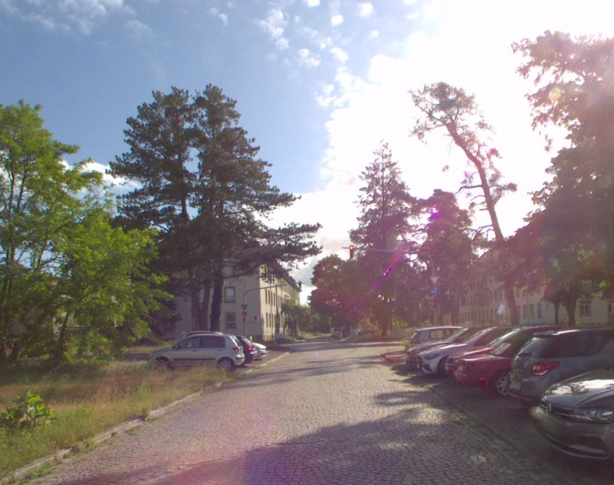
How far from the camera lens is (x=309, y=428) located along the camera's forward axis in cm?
747

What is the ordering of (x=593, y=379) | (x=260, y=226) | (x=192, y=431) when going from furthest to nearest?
(x=260, y=226)
(x=192, y=431)
(x=593, y=379)

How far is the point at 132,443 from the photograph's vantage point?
7184 mm

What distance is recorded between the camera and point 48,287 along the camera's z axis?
18.9 m

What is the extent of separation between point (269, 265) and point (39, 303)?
86.8 feet

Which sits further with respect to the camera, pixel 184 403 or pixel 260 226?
pixel 260 226

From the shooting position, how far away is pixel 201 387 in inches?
537

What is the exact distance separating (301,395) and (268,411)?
2.15 meters

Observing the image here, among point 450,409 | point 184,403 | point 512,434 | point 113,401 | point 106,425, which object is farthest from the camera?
point 184,403

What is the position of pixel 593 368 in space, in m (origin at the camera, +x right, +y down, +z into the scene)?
(3.65, 1.56, 6.03)

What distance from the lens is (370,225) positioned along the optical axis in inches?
2474

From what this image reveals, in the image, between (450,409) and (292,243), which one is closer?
(450,409)

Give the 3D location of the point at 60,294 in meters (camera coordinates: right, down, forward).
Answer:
(-8.48, 1.85, 18.09)

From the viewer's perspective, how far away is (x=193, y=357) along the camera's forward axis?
1951 cm

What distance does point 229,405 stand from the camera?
1027cm

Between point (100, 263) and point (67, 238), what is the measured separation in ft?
6.75

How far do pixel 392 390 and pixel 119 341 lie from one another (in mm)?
10488

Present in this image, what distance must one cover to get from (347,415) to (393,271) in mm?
51353

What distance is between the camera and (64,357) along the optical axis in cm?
1820

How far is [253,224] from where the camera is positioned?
39.3 metres

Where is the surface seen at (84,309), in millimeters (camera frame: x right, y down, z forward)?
(-7524, 2298, 17609)

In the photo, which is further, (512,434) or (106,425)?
(106,425)

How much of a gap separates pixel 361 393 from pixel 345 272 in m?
67.4
